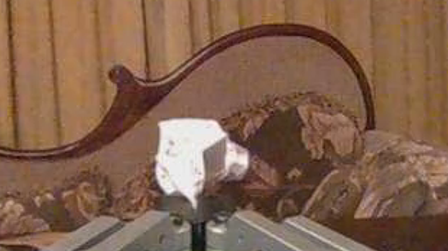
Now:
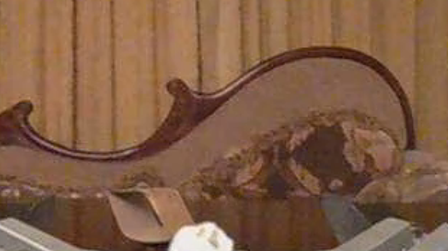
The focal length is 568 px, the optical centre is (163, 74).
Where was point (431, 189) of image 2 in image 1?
[397, 181]
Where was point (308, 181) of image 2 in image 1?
[264, 172]
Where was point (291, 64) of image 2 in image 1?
[242, 43]
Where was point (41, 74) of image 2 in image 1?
out of view
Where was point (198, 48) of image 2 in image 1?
[144, 30]
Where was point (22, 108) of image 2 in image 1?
out of view
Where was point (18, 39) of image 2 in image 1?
out of view
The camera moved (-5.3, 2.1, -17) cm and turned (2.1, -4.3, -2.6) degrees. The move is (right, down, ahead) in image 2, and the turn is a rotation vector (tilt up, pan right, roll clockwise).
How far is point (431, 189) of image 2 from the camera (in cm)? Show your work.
Same point in image 1: (397, 181)
Lens distortion: small
With the camera's turn undone = (397, 181) rotated by (-2.1, 4.3, 2.6) degrees = (445, 219)
Shift in y = 219 - 189 = 30 px
Pixels from centre = 219 - 74 = 145 px
Depth = (focal length * move down - pixels from centre * move ahead) / shift = (568 * 2.1 - 145 * (-17)) / 30 = (1192.8 - (-2465)) / 30 = 3657.8 / 30 = 121.9 cm
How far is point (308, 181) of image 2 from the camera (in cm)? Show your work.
Same point in image 1: (264, 172)
Lens distortion: small
With the camera's turn undone = (264, 172) rotated by (-2.1, 4.3, 2.6) degrees = (304, 201)
Shift in y = 201 - 181 = 20 px
Pixels from centre = 201 - 74 = 127 px
Depth = (focal length * move down - pixels from centre * move ahead) / shift = (568 * 2.1 - 127 * (-17)) / 20 = (1192.8 - (-2159)) / 20 = 3351.8 / 20 = 167.6 cm
